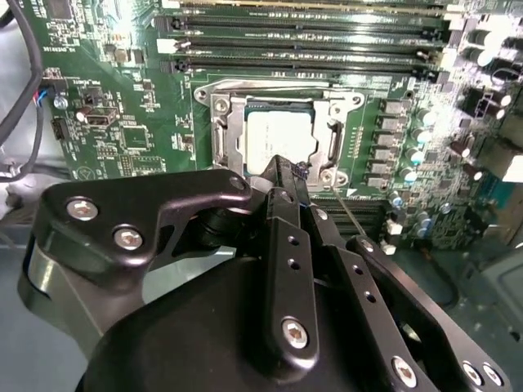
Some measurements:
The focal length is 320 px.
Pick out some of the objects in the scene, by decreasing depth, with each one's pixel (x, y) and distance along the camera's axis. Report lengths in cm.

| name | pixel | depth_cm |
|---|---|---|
| black cable | [422, 246] | 25.9 |
| metal CPU socket bracket | [329, 108] | 19.4 |
| green motherboard | [398, 103] | 19.1 |
| black cable | [11, 119] | 16.2 |

